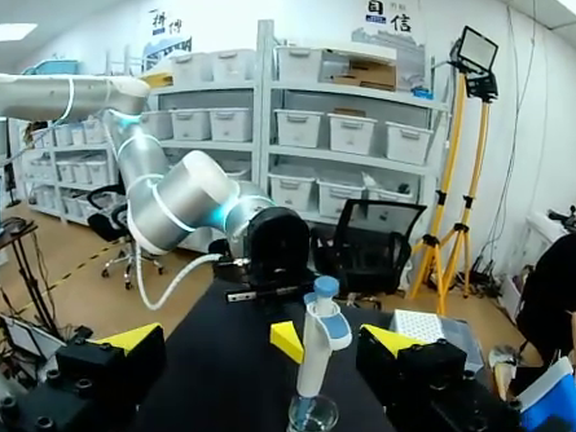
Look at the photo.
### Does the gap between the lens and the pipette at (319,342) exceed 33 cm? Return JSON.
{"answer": false}

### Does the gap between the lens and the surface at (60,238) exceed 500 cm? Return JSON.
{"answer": false}

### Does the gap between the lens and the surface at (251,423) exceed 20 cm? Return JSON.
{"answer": true}

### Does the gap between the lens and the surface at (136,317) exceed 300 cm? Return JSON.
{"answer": false}

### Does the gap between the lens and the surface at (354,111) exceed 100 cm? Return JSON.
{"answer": true}

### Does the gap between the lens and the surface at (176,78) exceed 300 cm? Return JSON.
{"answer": false}

